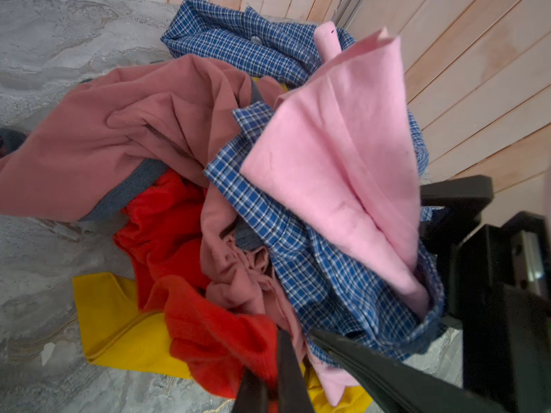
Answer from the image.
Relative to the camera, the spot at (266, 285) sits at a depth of 5in.
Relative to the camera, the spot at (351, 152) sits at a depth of 4in.
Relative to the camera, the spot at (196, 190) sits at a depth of 7in.
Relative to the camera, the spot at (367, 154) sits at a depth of 4in.
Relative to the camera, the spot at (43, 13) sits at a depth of 10in.
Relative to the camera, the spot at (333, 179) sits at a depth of 5in.
